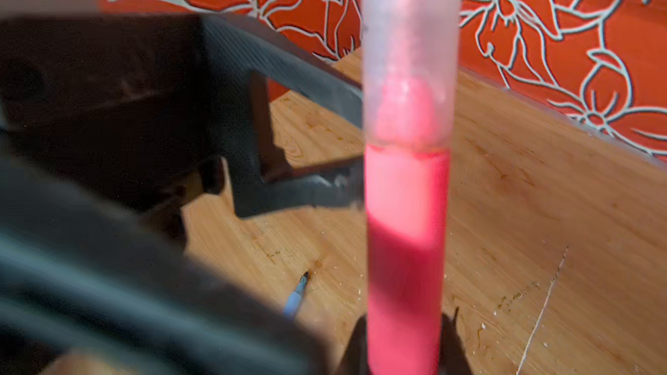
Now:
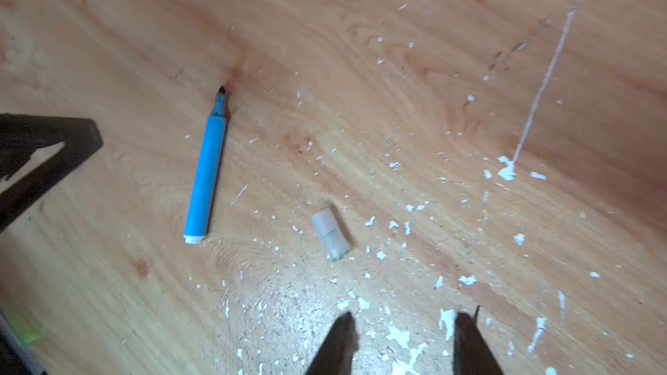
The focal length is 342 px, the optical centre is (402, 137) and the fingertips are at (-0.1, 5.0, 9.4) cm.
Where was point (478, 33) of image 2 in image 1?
[491, 280]
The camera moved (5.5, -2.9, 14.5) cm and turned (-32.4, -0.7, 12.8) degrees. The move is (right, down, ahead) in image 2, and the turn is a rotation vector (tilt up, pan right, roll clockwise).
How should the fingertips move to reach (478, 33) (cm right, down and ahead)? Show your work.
Same point in image 1: (491, 280)
Lens distortion: small, but non-square pixels can throw off triangulation
Depth by eye ~ 26.9 cm
Right of the camera ~ 6.0 cm
Down from the camera ~ -7.7 cm
Offset = (right, down, depth) - fingertips = (6.0, -7.7, 26.9) - (-0.1, 5.0, 9.4) = (6.1, -12.7, 17.5) cm
Would the fingertips close on that exact spot? no
